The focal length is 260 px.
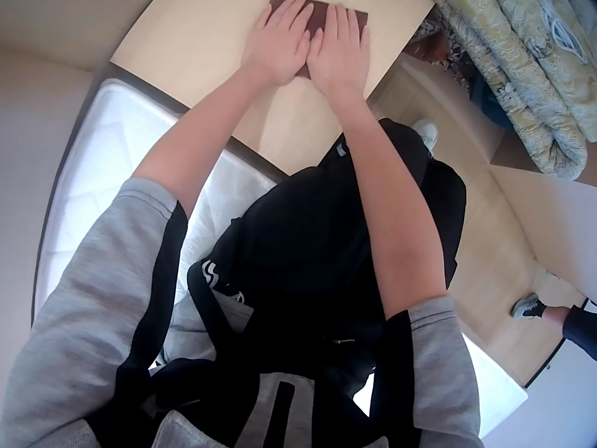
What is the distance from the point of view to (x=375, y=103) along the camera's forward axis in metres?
0.829

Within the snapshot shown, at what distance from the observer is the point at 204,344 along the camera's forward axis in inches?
11.96

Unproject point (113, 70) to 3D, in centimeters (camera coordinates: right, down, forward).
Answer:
(-31.3, -27.6, 32.0)

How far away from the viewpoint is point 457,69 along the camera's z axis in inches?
26.68

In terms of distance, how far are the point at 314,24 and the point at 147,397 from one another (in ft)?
1.574

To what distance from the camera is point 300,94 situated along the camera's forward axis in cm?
35.1

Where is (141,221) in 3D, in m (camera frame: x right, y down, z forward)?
(-0.104, -0.002, 0.154)

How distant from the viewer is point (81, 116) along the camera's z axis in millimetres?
325

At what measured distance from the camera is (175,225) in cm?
18.1

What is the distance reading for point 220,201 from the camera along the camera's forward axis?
0.391 metres

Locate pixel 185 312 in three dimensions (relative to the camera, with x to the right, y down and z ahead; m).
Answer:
(-0.164, 0.133, 0.351)

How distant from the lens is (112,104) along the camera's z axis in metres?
0.339

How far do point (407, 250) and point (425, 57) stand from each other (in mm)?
686

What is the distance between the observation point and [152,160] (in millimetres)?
177

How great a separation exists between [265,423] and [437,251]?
8.18 inches

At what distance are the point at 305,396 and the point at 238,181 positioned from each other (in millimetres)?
305
